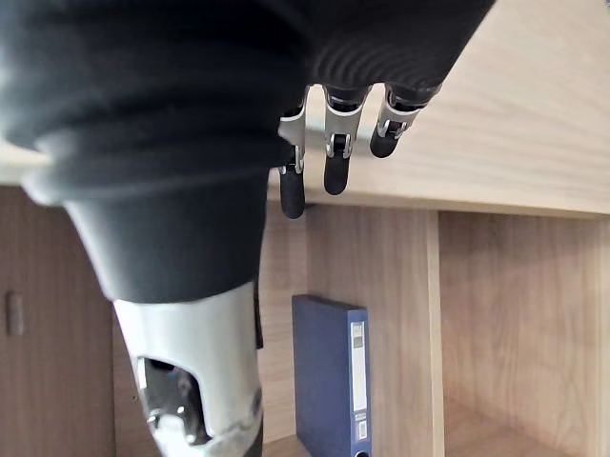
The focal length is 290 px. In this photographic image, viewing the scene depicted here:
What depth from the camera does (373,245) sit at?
1.382 feet

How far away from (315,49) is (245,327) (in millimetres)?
61

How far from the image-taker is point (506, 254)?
58.2 centimetres

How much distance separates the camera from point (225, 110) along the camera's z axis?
0.050 metres

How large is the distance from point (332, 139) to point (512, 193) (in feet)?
0.555

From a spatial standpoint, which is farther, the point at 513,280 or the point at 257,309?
the point at 513,280

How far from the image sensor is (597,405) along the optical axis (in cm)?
46.5

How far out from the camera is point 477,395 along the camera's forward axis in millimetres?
644

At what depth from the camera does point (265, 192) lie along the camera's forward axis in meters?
0.066

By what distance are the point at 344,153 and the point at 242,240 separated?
10.7cm

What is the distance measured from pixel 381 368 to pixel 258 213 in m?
0.421

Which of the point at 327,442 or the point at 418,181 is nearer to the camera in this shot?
the point at 418,181

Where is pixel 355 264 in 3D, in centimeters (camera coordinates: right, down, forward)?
(9.4, 4.0, 46.4)

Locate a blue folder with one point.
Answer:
(329, 376)

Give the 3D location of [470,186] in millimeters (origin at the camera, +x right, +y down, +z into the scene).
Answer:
(126, -39, 208)

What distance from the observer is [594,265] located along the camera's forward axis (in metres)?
0.471

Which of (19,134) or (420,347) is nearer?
(19,134)

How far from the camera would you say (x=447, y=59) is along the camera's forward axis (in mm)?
70
